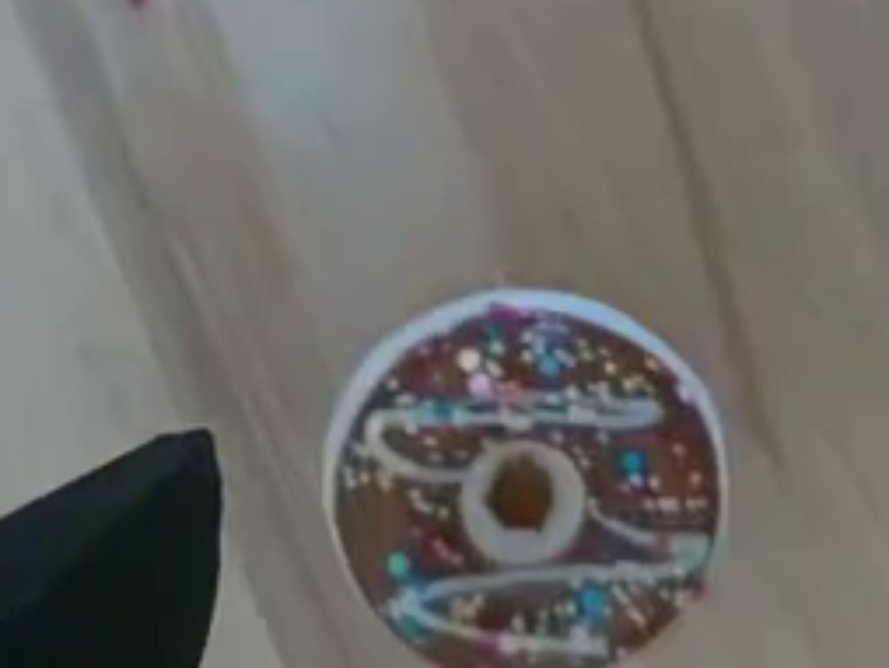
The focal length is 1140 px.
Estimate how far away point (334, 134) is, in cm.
13.8
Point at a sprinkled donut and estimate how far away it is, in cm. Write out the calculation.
Pixel: (526, 435)
Edge pixels: (327, 487), (726, 487)
Apparent span = 726 - 327 = 399 px
Real span ≈ 4.6 cm
Depth = focal length · real span / apparent span = 1140 · 4.6 / 399 = 13.1 cm
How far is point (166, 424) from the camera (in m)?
0.144
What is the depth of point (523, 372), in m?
0.126
